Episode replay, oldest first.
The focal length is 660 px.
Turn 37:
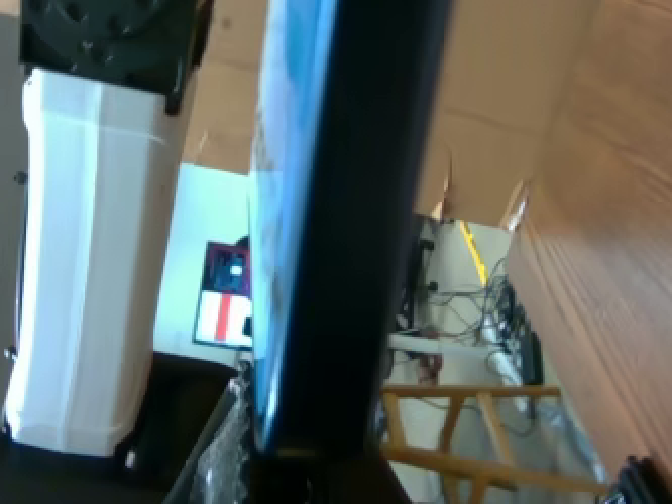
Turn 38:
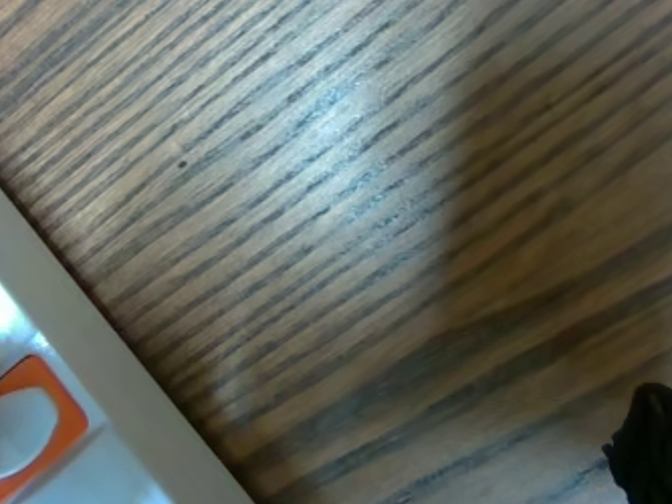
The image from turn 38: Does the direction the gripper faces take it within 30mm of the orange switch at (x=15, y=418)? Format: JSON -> {"result": false}
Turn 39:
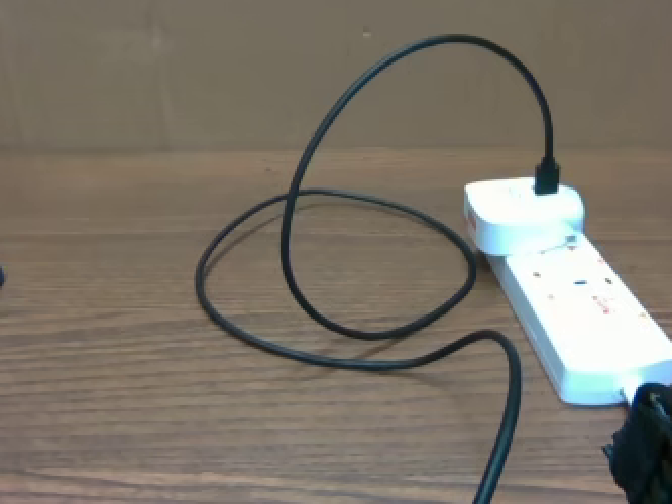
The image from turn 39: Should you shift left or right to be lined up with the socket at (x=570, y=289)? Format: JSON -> {"result": "right"}
